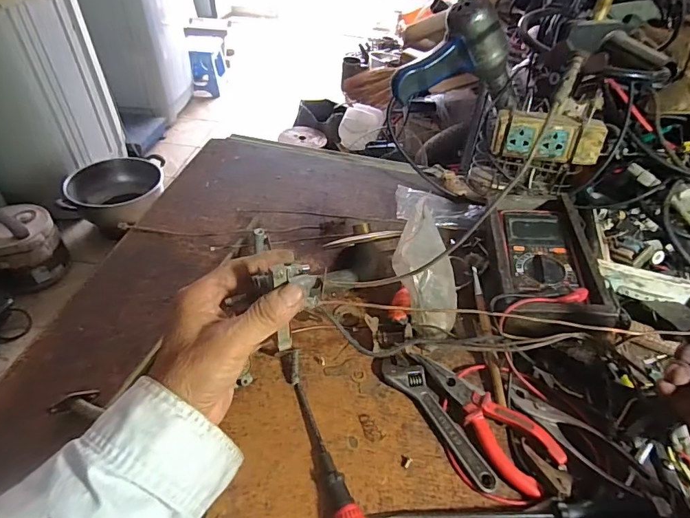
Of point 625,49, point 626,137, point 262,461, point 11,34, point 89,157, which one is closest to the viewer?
point 262,461

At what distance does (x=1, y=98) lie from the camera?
4.540 feet

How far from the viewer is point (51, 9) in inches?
56.39

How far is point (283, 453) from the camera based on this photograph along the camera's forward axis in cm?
36.4

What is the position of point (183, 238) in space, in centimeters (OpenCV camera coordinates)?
(-19.2, -2.5, 53.5)

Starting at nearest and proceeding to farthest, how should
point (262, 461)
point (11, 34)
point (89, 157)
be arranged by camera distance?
point (262, 461), point (11, 34), point (89, 157)

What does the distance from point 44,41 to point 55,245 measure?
0.638 meters

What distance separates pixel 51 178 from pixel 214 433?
1538 mm

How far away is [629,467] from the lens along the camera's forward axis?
0.369m

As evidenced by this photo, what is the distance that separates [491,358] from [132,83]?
7.369 ft

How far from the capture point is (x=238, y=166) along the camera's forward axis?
65.4 centimetres

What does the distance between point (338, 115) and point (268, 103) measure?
2.227 feet

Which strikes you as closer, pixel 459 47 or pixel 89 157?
pixel 459 47

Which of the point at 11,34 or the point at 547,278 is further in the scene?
the point at 11,34

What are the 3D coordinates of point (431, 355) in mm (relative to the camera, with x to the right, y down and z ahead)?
(88, 98, 441)

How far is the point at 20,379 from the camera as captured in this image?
0.388m

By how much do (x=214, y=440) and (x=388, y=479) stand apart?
0.149 meters

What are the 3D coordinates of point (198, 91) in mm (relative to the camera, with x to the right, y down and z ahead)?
(-847, -980, 2610)

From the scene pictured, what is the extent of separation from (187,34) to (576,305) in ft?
8.766

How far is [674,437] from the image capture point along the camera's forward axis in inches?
14.48

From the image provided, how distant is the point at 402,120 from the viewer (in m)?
1.955

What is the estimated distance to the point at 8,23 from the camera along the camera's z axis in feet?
4.249

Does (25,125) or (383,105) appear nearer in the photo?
(25,125)
